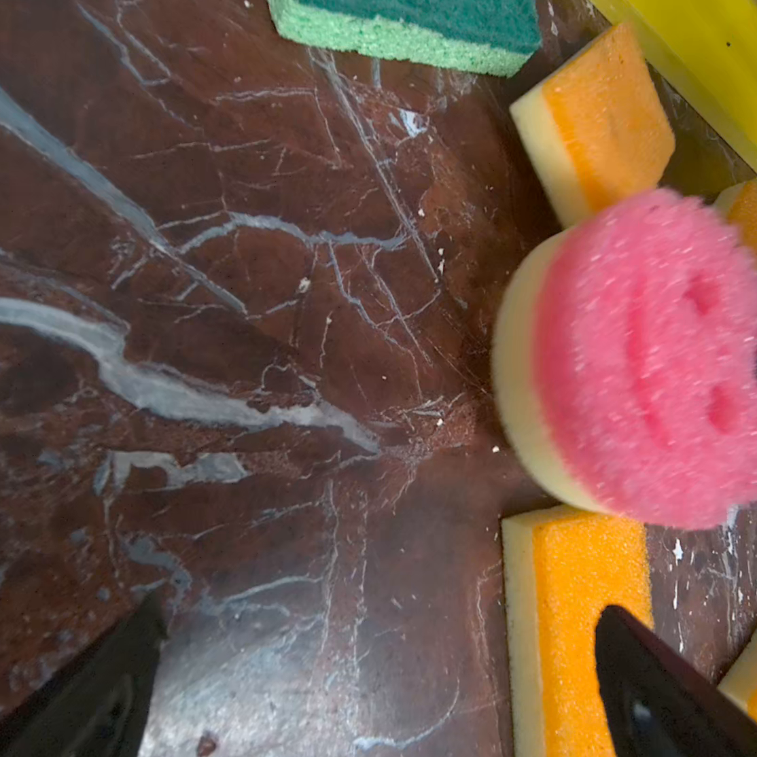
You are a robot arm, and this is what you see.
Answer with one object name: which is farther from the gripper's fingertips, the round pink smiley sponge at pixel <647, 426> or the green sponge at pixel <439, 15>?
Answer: The green sponge.
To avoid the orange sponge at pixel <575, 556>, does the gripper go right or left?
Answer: Left.
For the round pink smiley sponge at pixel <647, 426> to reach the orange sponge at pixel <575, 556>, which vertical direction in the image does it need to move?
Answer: Down.
